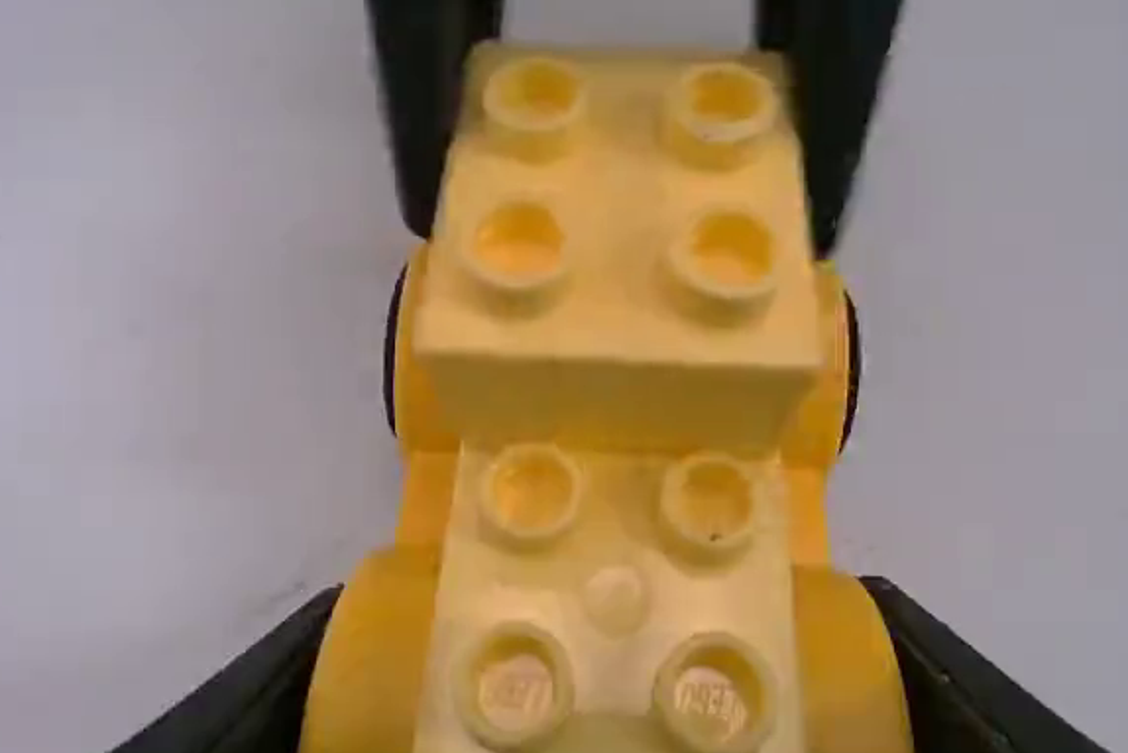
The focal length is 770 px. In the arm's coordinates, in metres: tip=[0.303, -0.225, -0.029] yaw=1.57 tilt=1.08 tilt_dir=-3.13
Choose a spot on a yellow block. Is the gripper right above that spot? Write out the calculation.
Yellow block: pixel (620, 201)
Spot straight below the gripper: (604, 624)
Offset right in the picture ~ 0.003 m
Offset up in the picture ~ 0.024 m
Picture right, in the arm's axes = (cos(yaw), sin(yaw)) = (cos(1.57), sin(1.57)) = (0.001, 1.000)
Picture up, in the arm's axes = (-sin(yaw), cos(yaw)) = (-1.000, 0.001)
Move = offset right * picture right + offset up * picture up = 0.003 * (0.001, 1.000) + 0.024 * (-1.000, 0.001) = (-0.024, 0.003) m
New position = tip + move = (0.303, -0.225) + (-0.024, 0.003) = (0.279, -0.222) m
Distance to move = sqrt((-0.024)**2 + 0.003**2) = 0.024 m
Lined up (within 0.02 m)? 0.024 >= 0.02, so no
